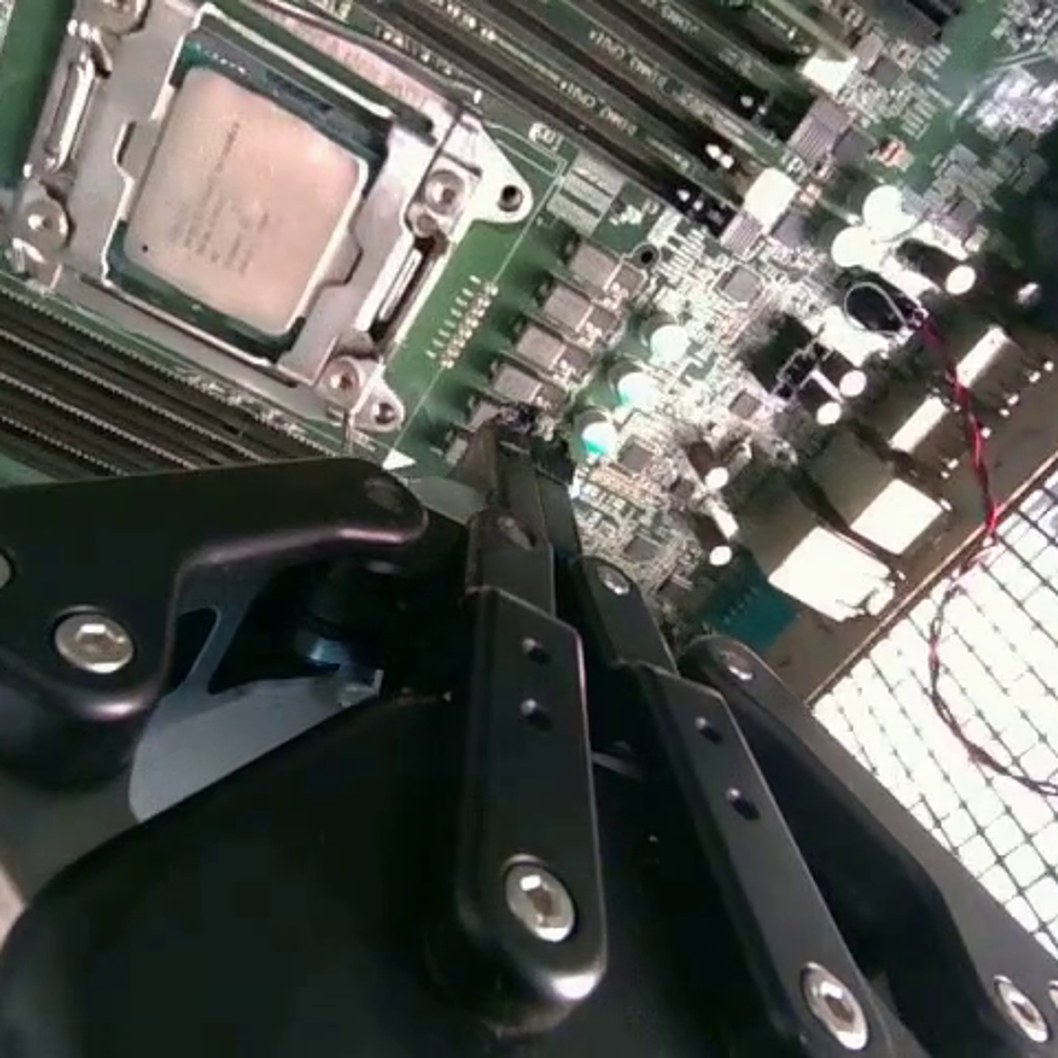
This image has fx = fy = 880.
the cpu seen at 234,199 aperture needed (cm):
3.9
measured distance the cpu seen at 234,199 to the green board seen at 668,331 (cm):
9.5
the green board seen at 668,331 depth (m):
0.188
